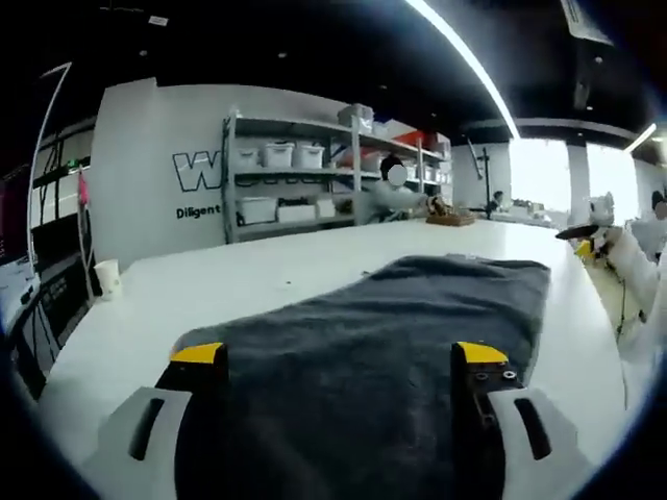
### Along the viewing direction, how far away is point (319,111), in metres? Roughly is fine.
About 2.85 metres

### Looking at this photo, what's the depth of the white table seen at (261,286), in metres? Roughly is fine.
About 0.42 metres

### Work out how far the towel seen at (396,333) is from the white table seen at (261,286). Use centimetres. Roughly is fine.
About 29 centimetres

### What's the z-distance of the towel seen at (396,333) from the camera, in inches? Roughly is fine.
About 10 inches

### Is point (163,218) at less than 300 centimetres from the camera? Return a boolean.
True

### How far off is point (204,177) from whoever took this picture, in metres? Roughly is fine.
About 2.10 metres

